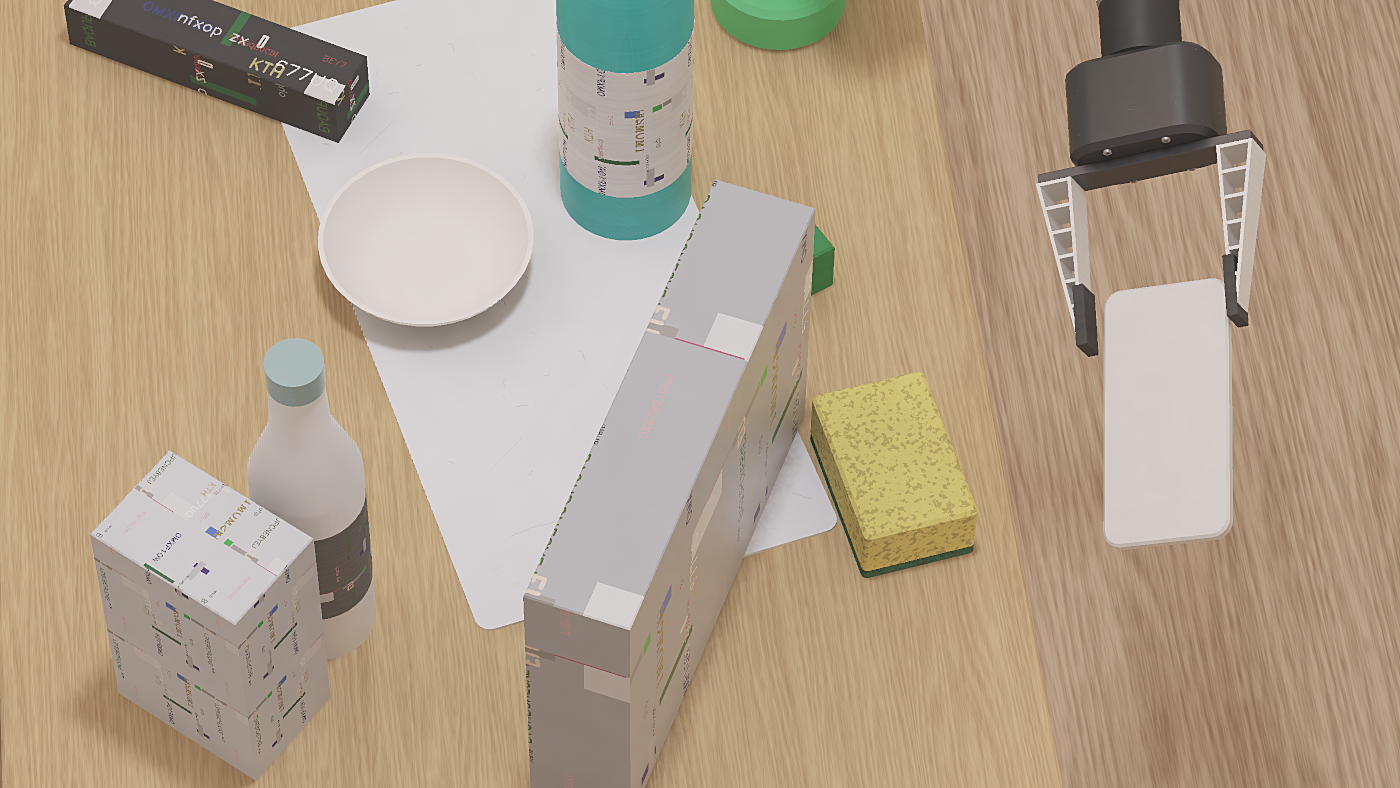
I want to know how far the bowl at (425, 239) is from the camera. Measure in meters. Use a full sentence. Looking through the camera, the bowl at (425, 239) is about 2.54 m away.
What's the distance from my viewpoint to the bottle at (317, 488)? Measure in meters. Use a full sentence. Measured from the camera, the bottle at (317, 488) is 2.26 m away.
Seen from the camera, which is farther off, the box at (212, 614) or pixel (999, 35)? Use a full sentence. Of the two, the box at (212, 614) and pixel (999, 35), the farther is pixel (999, 35).
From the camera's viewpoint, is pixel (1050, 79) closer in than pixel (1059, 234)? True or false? False
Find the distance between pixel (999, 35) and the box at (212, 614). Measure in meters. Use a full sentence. distance from pixel (999, 35) to the box at (212, 614) is roughly 1.51 m
